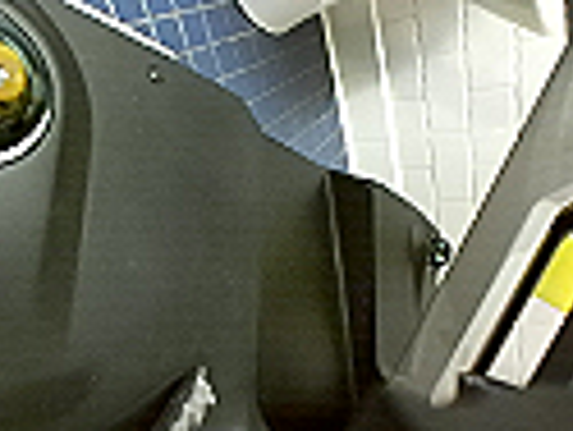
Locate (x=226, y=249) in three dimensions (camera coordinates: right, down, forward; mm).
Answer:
(-35, 20, 235)

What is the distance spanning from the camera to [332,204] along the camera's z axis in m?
0.450

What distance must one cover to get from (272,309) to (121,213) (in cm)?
17.4

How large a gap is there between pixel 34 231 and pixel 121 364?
69mm

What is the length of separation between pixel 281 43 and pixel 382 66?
271mm

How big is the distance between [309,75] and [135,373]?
79.5cm

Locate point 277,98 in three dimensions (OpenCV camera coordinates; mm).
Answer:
(-19, -219, 779)

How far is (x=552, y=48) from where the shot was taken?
78.9 centimetres

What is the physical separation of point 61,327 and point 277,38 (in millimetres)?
729

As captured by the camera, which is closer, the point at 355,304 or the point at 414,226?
the point at 355,304

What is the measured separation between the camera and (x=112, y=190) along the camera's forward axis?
17.3cm

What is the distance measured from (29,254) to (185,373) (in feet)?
0.320

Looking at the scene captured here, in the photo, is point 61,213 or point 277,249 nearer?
point 61,213

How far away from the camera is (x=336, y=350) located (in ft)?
1.311

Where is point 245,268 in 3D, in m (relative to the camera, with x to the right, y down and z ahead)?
(-0.025, 0.032, 0.247)

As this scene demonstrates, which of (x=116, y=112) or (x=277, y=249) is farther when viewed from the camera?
(x=277, y=249)

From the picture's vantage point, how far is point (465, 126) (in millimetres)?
927

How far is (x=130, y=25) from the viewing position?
0.502 meters

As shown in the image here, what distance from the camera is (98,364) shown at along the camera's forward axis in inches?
6.37

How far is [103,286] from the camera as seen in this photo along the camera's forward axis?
0.166m

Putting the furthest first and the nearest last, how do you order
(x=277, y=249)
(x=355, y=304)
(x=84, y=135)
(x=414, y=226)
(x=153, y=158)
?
(x=414, y=226) → (x=355, y=304) → (x=277, y=249) → (x=153, y=158) → (x=84, y=135)

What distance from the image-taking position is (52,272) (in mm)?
148

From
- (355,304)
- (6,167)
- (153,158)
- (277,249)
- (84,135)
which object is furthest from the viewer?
(355,304)
